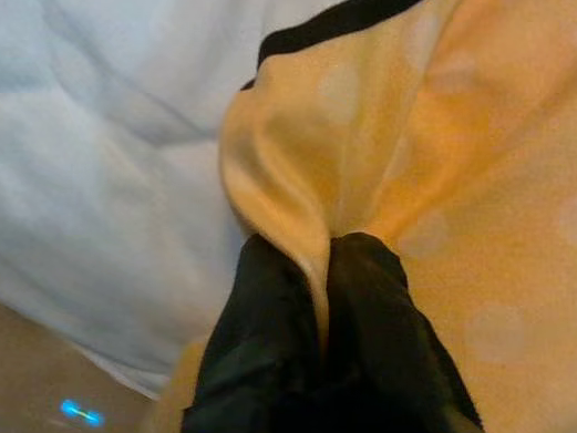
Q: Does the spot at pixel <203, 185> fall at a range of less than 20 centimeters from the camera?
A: Yes.
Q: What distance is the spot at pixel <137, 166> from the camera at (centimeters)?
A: The spot at pixel <137, 166> sits about 11 centimeters away.
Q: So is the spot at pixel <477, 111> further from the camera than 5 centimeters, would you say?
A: Yes.
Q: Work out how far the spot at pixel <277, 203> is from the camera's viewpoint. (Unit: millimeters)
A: Roughly 81 millimeters from the viewpoint.
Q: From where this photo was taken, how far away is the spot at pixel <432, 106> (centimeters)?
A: It's about 10 centimeters away.
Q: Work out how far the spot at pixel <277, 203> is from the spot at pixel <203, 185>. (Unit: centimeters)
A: Around 3 centimeters, point to point.
